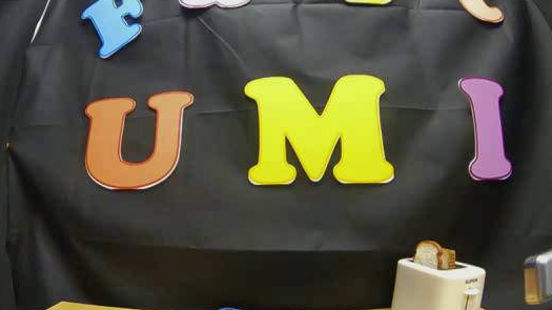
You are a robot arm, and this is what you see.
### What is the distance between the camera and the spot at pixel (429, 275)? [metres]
About 0.500 m

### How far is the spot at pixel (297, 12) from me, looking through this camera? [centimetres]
About 79.0 cm

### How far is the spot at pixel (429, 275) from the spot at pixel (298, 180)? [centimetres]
About 33.4 cm

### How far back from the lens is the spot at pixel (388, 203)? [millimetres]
About 675 mm

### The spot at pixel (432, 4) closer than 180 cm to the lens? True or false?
True

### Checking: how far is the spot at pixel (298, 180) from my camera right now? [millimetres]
About 688 mm

